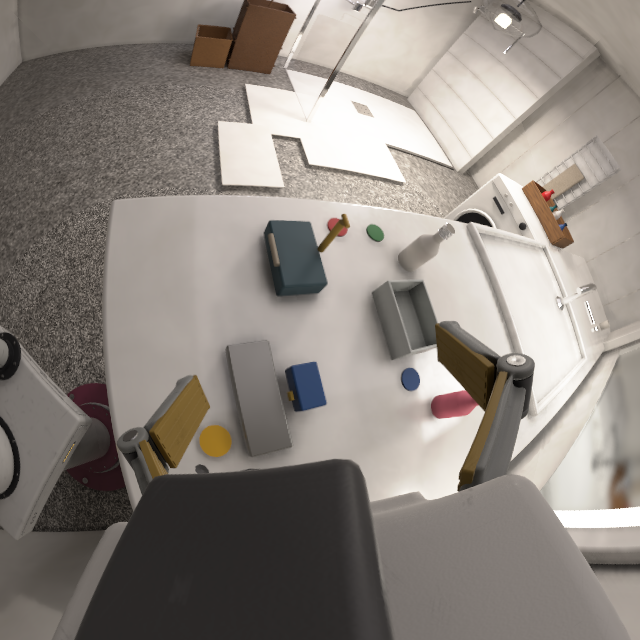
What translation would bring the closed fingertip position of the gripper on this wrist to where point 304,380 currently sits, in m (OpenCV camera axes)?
(-0.024, 0.074, 0.326)

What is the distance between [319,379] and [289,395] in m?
0.06

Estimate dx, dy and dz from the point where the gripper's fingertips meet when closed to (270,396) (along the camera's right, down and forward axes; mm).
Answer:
(-84, 105, 332)

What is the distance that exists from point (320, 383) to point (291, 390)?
0.171 feet

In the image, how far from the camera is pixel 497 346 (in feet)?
2.87

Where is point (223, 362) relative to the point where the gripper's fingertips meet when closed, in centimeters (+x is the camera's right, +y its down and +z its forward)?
(-17.1, 4.8, 34.1)

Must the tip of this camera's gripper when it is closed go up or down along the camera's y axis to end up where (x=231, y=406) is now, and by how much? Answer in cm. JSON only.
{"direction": "down", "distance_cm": 12.3}

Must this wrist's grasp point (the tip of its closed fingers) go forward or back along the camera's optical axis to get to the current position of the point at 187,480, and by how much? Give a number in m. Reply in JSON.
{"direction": "back", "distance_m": 0.137}

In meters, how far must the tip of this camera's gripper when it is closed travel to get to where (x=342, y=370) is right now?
0.45

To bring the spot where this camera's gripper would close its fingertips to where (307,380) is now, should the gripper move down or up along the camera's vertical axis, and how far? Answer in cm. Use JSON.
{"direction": "down", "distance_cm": 7.4}

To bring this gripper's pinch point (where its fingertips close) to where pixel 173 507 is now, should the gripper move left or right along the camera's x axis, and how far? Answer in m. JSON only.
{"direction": "left", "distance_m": 0.016}

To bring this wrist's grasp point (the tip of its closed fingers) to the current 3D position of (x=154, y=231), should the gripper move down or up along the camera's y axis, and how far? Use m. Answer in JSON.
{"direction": "up", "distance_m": 0.212}

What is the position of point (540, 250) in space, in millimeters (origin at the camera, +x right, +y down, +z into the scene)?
(1341, -423, 1430)

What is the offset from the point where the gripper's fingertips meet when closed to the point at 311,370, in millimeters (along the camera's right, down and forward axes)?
(-13, 58, 337)

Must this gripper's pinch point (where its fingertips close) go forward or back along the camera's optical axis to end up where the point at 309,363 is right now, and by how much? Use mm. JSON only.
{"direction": "forward", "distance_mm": 340}

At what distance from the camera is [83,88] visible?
1443 mm

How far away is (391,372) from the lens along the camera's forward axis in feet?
2.15

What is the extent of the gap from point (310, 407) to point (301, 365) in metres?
0.07

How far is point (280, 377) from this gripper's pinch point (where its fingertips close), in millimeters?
392

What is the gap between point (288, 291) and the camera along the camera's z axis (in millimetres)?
585
